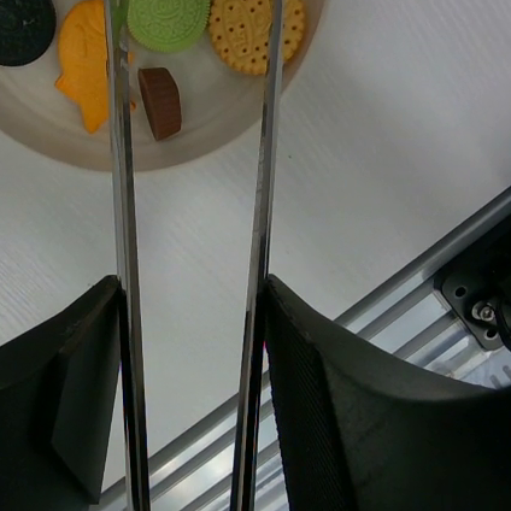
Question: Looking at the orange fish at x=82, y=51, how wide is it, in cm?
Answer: 2.2 cm

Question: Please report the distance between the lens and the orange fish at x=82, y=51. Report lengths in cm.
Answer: 22.4 cm

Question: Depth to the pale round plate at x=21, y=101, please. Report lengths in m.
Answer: 0.243 m

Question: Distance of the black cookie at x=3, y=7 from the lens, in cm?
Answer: 21.8 cm

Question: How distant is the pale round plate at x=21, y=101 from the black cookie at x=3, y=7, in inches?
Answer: 1.8 in

